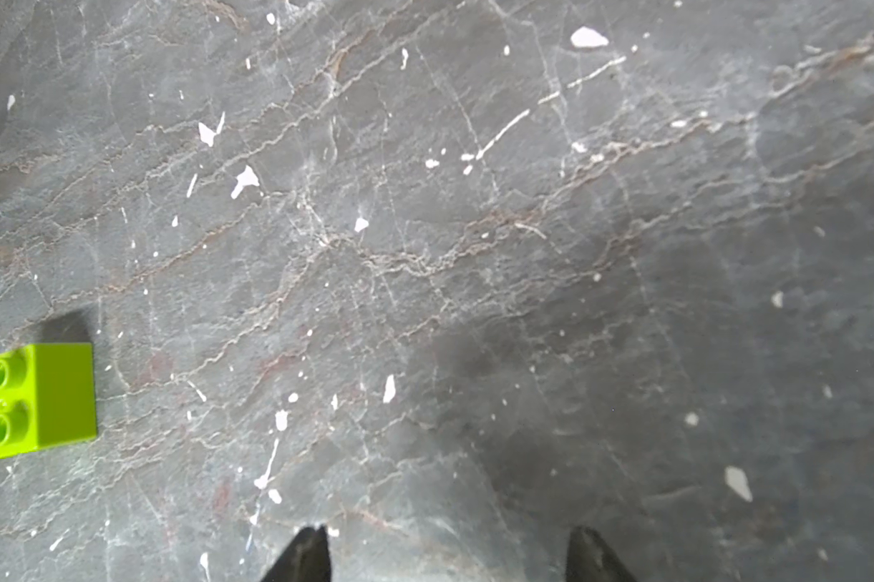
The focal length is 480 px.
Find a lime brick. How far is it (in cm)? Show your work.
Pixel: (36, 399)
Edges: (15, 348), (35, 450)
Apparent size = sqrt((35 - 15)^2 + (450 - 348)^2) = 104 px
Real size: about 3.2 cm
Distance = focal length * real size / apparent size = 480 * 3.2 / 104 = 14.8 cm
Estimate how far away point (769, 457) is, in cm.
10.4
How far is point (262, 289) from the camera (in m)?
0.151
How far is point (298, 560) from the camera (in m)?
0.082
